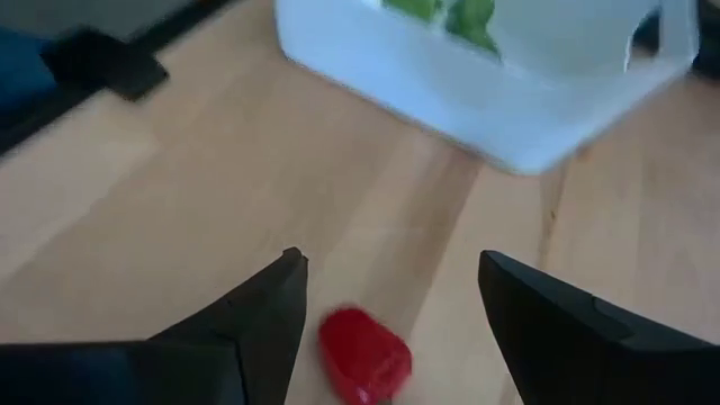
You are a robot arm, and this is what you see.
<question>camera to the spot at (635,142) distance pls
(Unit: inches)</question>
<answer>9.4</answer>
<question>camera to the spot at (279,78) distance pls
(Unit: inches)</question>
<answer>8.1</answer>
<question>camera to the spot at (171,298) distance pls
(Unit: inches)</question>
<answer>5.3</answer>
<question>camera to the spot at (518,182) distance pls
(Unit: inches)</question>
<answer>7.9</answer>
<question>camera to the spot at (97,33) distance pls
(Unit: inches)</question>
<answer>7.5</answer>
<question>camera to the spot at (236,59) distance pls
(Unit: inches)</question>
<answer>8.2</answer>
